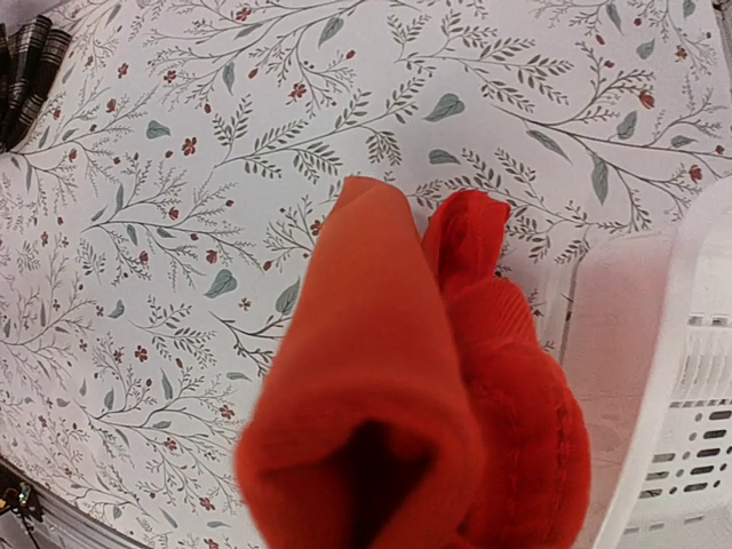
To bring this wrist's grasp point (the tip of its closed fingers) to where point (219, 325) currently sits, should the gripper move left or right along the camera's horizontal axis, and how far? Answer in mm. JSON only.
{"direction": "left", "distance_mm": 126}

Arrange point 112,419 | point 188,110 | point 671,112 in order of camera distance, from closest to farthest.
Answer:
point 671,112 → point 188,110 → point 112,419

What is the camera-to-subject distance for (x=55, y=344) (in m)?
0.35

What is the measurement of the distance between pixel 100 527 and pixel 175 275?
1.353ft

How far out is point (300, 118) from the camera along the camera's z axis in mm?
287

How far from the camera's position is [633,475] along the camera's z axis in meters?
0.11

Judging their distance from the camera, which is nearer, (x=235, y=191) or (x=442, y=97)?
(x=442, y=97)

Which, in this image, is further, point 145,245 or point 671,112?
point 145,245

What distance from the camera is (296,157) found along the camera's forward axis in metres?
0.29

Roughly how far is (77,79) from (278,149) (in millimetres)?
297

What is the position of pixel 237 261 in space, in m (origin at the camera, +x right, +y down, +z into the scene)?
(-0.105, -0.009, 0.304)

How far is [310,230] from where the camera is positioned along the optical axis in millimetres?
292

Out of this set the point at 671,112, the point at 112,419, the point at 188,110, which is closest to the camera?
the point at 671,112

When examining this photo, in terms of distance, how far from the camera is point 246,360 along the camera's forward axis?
0.31m

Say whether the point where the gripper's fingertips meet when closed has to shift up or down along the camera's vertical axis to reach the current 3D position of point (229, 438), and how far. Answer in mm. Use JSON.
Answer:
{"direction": "down", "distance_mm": 99}

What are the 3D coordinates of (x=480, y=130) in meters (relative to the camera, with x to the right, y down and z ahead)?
(0.083, -0.104, 0.266)

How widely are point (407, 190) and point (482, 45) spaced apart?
0.437ft

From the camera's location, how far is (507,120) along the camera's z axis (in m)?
0.26

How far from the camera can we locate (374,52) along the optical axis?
274mm

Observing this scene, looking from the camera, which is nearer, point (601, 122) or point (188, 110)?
point (601, 122)

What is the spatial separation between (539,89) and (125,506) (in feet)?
2.01

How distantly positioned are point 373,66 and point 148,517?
1.736 ft

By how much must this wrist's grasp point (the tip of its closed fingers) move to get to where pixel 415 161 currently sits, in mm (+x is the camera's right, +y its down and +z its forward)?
(34, -133, 182)

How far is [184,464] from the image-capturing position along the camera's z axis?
0.33 m

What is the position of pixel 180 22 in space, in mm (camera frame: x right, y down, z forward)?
(-185, -247, 300)

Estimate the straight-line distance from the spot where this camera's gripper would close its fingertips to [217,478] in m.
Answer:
0.31

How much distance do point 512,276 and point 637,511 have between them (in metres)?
0.25
